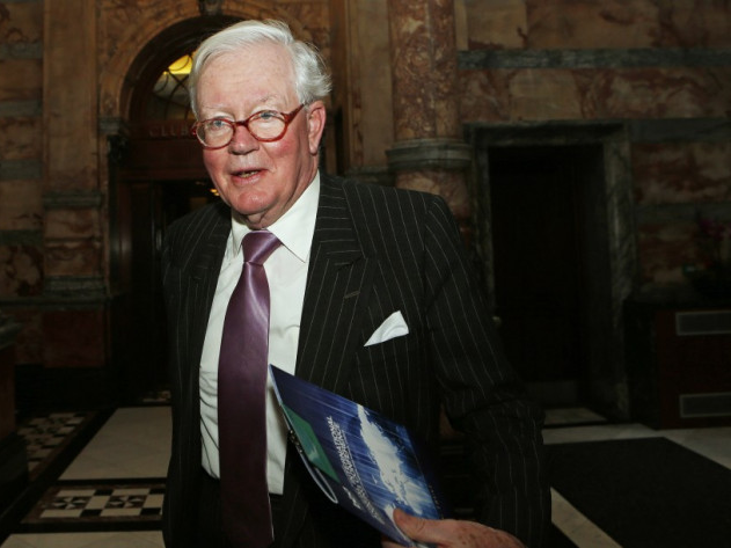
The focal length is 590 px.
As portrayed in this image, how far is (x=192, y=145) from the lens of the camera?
6952 millimetres

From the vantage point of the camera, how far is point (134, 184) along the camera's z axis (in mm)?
7042

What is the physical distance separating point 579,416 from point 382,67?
3815 millimetres

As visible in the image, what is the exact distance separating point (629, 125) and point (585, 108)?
439 mm

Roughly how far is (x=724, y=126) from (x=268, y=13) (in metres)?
4.84

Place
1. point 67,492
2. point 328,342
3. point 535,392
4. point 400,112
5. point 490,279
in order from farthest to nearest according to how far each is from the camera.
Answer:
point 535,392 → point 490,279 → point 67,492 → point 400,112 → point 328,342

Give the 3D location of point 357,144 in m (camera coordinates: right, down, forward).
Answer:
(-0.07, -1.21, 5.57)

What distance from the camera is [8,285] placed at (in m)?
6.63

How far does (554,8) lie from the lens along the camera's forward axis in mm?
5429

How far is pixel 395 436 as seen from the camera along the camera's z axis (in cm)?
86

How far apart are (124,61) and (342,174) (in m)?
2.74

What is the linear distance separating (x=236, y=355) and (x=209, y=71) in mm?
565

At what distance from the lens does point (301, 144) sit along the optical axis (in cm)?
125

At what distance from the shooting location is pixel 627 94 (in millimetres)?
5427

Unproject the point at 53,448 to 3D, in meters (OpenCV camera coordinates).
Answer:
(-2.59, 1.46, 5.05)

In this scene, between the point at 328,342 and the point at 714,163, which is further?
the point at 714,163

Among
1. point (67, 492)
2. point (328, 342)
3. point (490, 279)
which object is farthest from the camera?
point (490, 279)

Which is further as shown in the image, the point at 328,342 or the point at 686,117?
the point at 686,117

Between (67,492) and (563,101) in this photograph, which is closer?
(67,492)

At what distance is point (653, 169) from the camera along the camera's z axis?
5.43m

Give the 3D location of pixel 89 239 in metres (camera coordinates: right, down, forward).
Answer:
(-2.94, -0.37, 6.46)

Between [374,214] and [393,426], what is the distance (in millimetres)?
539

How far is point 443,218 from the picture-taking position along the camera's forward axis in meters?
1.24
